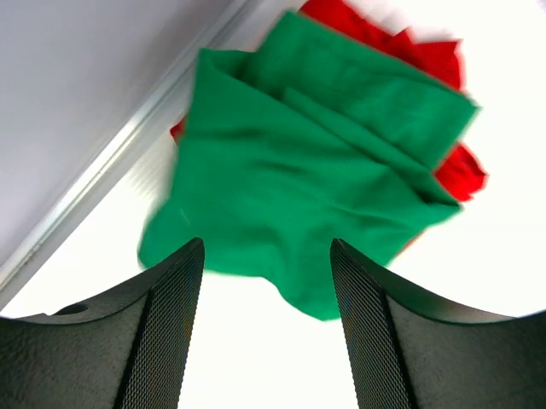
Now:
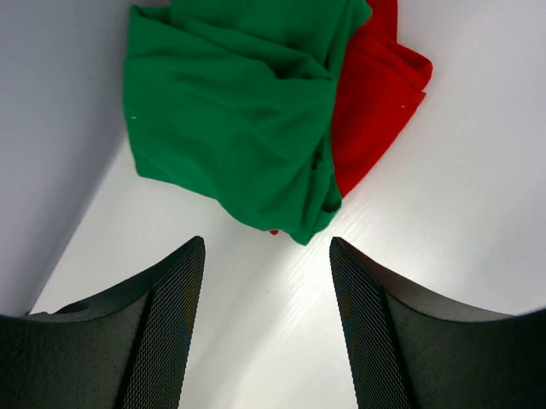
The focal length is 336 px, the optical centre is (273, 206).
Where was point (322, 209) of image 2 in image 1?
hidden
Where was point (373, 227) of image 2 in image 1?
hidden
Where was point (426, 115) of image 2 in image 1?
hidden
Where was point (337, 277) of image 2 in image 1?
on the gripper
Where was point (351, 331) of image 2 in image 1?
on the gripper
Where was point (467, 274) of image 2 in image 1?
hidden
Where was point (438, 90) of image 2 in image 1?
hidden
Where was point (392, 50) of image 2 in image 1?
[466, 158]
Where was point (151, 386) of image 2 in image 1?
on the gripper
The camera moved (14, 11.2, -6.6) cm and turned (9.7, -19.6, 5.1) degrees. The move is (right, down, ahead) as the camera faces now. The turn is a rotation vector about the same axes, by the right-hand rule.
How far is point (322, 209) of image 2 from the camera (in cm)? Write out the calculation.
Same point in image 1: hidden, so can't triangulate
Estimated depth ≈ 31.5 cm
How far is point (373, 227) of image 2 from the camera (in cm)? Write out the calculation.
Same point in image 1: hidden, so can't triangulate
Estimated depth ≈ 34.9 cm
